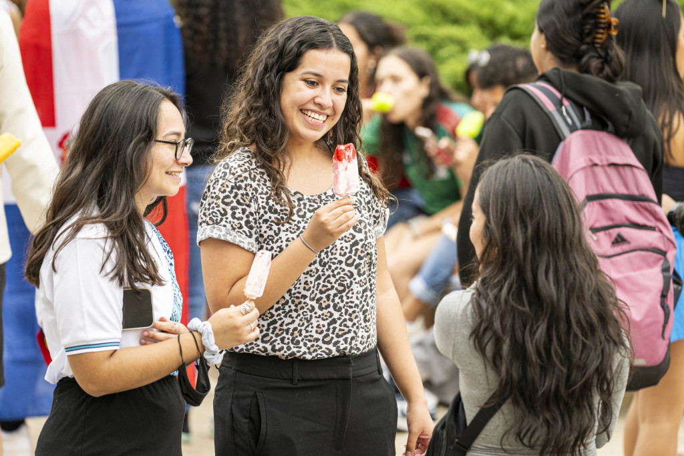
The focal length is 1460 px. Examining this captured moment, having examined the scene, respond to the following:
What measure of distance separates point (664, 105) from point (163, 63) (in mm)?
2845

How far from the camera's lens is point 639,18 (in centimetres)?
691

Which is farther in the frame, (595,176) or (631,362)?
(595,176)

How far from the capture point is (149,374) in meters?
3.90

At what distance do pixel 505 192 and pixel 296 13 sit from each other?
15.7 meters

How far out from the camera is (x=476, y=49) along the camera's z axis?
58.8ft

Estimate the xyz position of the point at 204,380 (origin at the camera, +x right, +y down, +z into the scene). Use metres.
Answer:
(-0.42, 0.46, 4.41)

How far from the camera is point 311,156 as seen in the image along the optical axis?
15.9 ft

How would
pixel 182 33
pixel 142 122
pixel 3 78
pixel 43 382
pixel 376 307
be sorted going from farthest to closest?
pixel 182 33 > pixel 43 382 > pixel 3 78 > pixel 376 307 > pixel 142 122

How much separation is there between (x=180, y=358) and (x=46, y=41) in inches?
161

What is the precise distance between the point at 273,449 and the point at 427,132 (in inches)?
243

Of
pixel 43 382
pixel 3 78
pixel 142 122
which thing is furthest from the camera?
pixel 43 382

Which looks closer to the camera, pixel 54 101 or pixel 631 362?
pixel 631 362

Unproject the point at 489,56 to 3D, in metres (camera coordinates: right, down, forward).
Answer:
(1.13, -1.31, 11.18)

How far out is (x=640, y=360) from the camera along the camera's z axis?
557cm

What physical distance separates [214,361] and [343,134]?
1259 mm

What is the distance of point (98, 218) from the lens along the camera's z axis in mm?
3934

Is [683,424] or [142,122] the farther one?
[683,424]

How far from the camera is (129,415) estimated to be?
4.02m

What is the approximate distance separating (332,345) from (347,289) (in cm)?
20

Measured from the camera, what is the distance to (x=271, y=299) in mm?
4293

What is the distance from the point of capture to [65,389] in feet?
13.3

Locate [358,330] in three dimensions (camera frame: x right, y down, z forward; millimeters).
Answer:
(52, 323, 4617)
